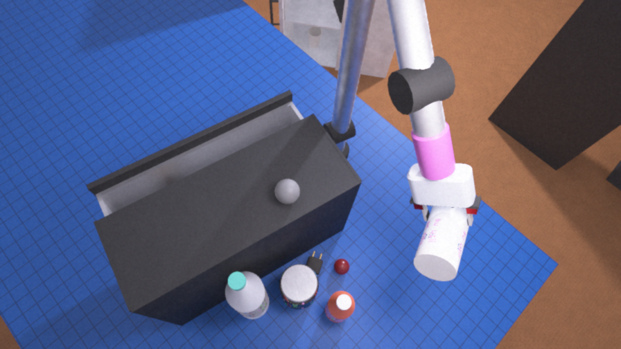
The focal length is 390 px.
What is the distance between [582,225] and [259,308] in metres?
1.620

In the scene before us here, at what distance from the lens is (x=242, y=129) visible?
83.5 centimetres

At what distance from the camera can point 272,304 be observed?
3.090 feet

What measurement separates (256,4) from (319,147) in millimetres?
1775

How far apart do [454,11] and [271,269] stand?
2029 mm

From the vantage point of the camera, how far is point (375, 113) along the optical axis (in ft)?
3.899

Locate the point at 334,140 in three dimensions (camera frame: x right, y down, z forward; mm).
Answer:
(60, -86, 978)

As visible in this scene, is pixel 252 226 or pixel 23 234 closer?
pixel 252 226

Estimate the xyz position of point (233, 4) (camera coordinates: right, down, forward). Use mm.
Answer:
(-269, -597, 1362)

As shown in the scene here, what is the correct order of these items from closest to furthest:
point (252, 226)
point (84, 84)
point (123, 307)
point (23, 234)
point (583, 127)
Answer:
point (252, 226) → point (123, 307) → point (23, 234) → point (84, 84) → point (583, 127)

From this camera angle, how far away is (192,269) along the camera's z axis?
0.665 metres

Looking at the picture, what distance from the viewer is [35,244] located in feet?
3.222

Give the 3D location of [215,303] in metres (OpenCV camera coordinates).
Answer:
(-0.223, 0.305, 0.916)

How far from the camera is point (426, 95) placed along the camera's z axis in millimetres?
496

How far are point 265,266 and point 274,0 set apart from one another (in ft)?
3.358

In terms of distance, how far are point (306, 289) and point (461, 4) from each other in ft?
7.017

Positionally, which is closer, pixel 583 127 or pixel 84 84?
pixel 84 84

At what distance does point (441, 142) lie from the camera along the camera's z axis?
21.47 inches

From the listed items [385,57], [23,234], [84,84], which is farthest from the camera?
[385,57]

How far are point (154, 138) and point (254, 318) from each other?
0.586 metres

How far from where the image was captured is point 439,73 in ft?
1.625

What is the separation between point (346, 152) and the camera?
108.7cm
